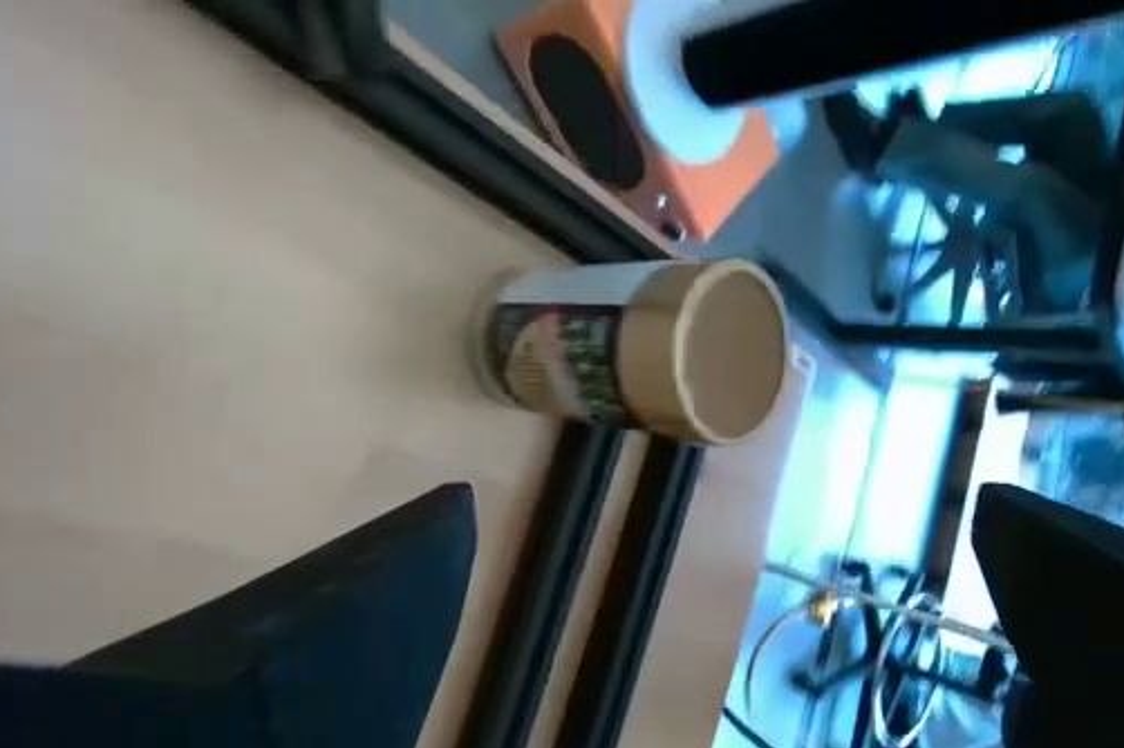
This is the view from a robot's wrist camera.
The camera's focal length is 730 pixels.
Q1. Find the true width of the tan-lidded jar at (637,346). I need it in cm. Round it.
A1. 5 centimetres

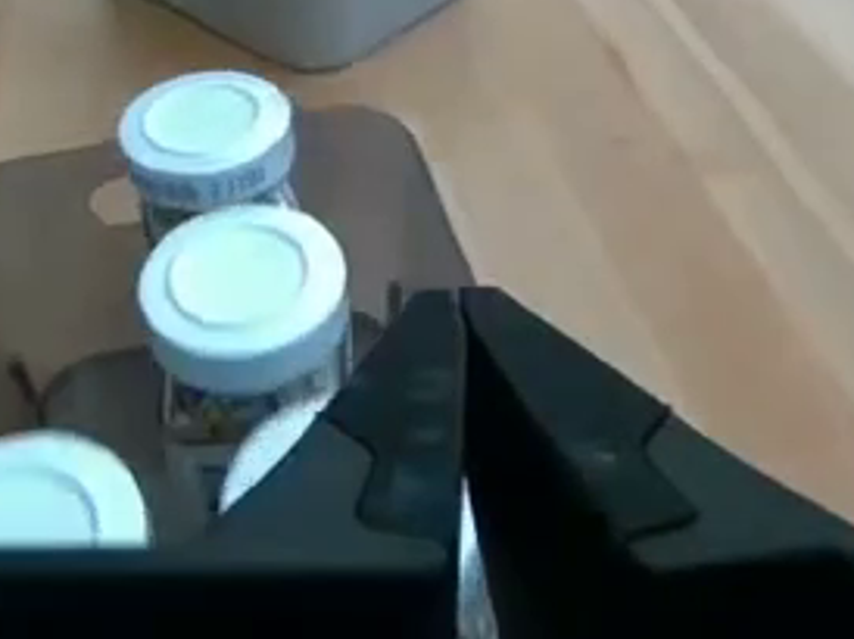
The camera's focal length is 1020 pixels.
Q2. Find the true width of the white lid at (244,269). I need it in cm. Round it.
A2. 4 centimetres

